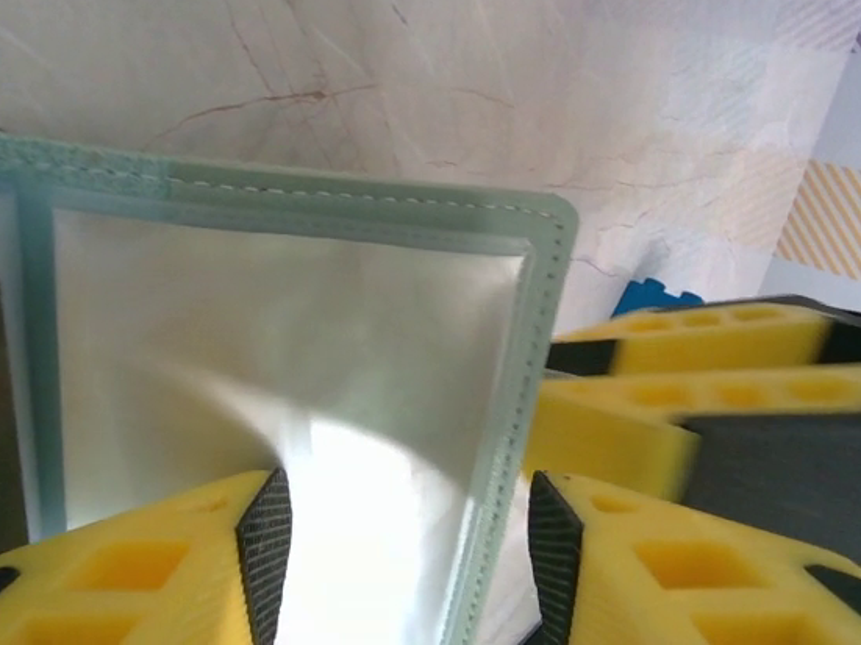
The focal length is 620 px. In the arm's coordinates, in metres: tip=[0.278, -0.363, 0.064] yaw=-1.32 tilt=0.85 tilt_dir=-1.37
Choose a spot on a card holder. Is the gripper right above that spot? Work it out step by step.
Card holder: pixel (228, 320)
Spot straight below the gripper: (313, 437)
Error right in the picture ≈ -0.008 m
Error up in the picture ≈ 0.025 m
Picture right, in the arm's axes = (cos(yaw), sin(yaw)) = (cos(-1.32), sin(-1.32)) = (0.248, -0.969)
Picture up, in the arm's axes = (-sin(yaw), cos(yaw)) = (0.969, 0.248)
Move = error right × picture right + error up × picture up = -0.008 × (0.248, -0.969) + 0.025 × (0.969, 0.248) = (0.022, 0.014) m
Goal = tip + move = (0.278, -0.363) + (0.022, 0.014) = (0.300, -0.349) m
Distance to move = √(0.022² + 0.014²) = 0.026 m
Lined up (within 0.02 m)? 0.026 ≥ 0.02, so no
